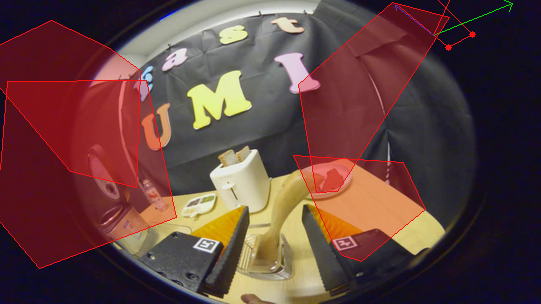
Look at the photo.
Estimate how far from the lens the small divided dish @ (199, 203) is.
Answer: About 47.6 centimetres.
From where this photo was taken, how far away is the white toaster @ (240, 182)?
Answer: About 34.3 centimetres.
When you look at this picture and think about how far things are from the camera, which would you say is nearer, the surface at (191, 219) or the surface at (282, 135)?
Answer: The surface at (191, 219).
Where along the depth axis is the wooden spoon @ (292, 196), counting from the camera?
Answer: About 11.2 centimetres.
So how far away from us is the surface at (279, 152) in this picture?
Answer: About 68.5 centimetres.
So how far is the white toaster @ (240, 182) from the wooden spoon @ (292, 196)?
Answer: About 25.4 centimetres.
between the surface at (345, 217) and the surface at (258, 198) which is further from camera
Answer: The surface at (258, 198).
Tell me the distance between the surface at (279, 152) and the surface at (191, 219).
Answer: About 53.6 centimetres.
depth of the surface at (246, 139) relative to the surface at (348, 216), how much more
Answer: About 43.5 centimetres.
